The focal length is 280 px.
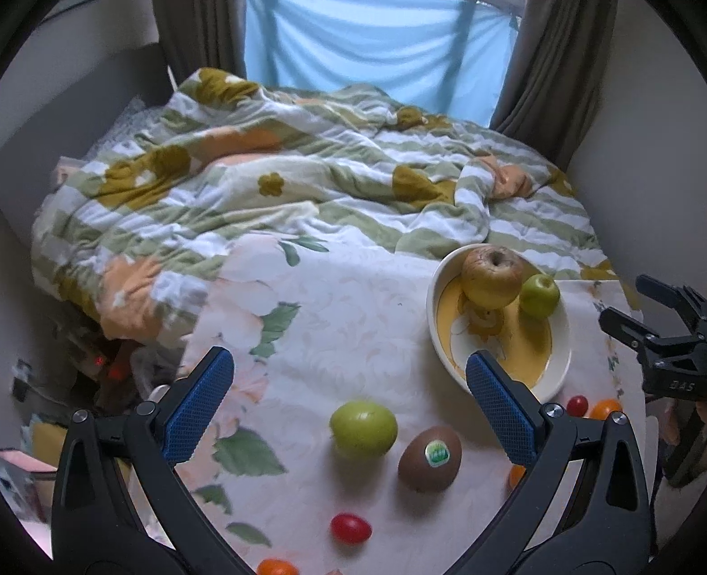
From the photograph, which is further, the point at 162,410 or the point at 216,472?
the point at 216,472

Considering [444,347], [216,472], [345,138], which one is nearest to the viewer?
[216,472]

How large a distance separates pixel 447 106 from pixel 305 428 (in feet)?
4.900

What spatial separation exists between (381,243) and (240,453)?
18.53 inches

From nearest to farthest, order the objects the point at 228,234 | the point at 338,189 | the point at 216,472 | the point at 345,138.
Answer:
the point at 216,472
the point at 228,234
the point at 338,189
the point at 345,138

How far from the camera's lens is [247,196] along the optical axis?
59.3 cm

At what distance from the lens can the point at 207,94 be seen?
2.198 feet

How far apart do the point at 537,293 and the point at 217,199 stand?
2.160 ft

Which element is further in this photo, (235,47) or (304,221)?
(235,47)

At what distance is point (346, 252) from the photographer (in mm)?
336

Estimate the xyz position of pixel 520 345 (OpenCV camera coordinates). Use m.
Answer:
(0.193, 0.070, 0.274)

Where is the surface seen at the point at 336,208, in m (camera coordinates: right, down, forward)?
(-0.039, -0.183, 0.624)

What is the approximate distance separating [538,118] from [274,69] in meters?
1.361

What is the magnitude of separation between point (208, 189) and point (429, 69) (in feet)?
3.810

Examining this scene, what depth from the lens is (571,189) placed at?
0.810 m

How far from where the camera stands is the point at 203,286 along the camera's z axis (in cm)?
47.6

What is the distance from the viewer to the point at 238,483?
187mm

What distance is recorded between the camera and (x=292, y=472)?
20.0 cm

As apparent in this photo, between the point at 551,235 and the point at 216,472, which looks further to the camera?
the point at 551,235

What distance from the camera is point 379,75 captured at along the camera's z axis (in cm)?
105.4

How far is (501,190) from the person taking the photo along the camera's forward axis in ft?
2.333

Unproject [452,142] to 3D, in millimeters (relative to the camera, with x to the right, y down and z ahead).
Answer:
(347, -497, 819)
